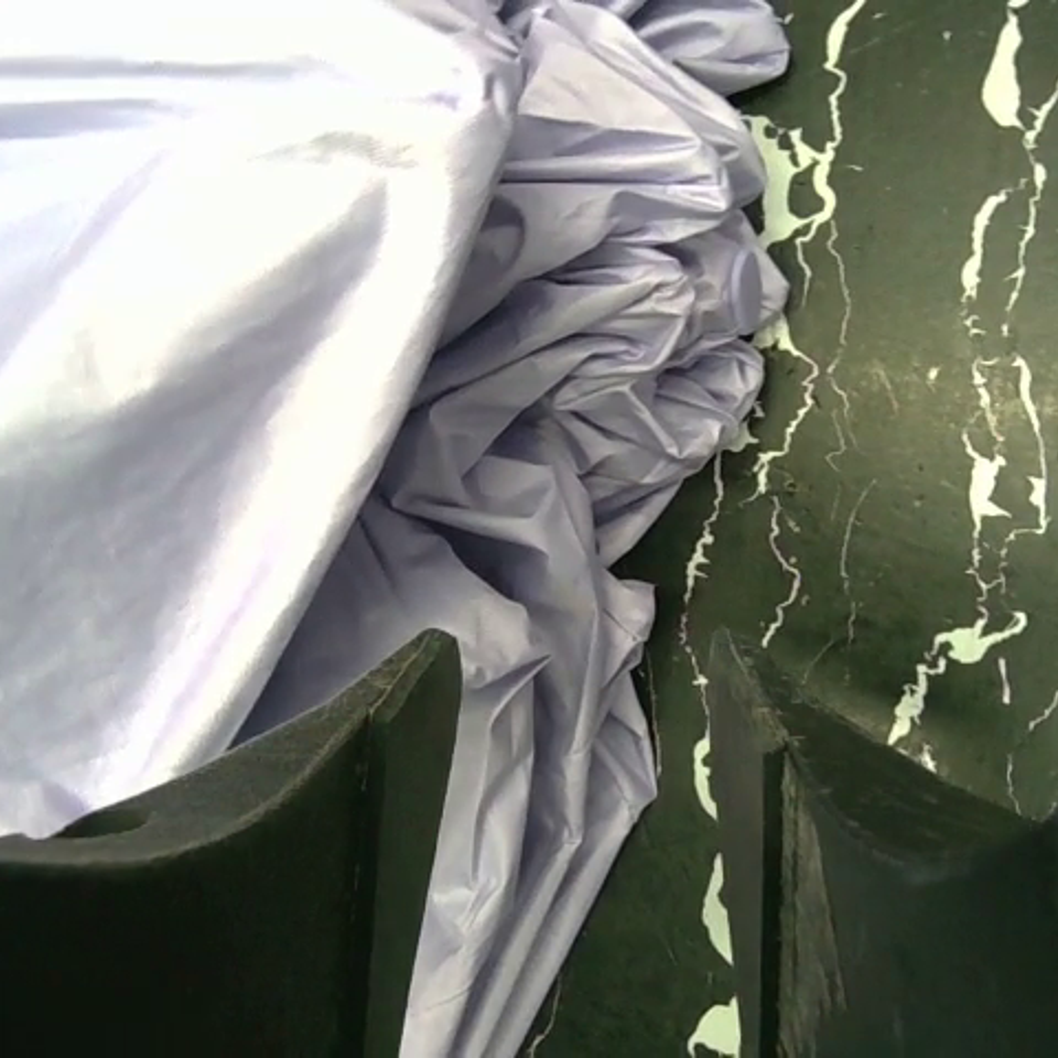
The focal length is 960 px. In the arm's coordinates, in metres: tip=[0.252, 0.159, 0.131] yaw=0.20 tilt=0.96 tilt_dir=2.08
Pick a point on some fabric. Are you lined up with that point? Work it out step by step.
Fabric: pixel (245, 254)
Going straight down, the gripper lands at: (770, 610)
Offset right in the image ~ -0.041 m
Offset up in the image ~ 0.060 m
Image right, in the arm's axes = (cos(yaw), sin(yaw)) = (cos(0.20), sin(0.20)) = (0.980, 0.199)
Image up, in the arm's axes = (-sin(yaw), cos(yaw)) = (-0.199, 0.980)
Move = offset right * image right + offset up * image up = -0.041 * (0.980, 0.199) + 0.060 * (-0.199, 0.980) = (-0.052, 0.051) m
Goal = tip + move = (0.252, 0.159) + (-0.052, 0.051) = (0.200, 0.210) m
Length of the move = sqrt((-0.052)**2 + 0.051**2) = 0.073 m
Lined up (within 0.02 m)? 0.073 >= 0.02, so no
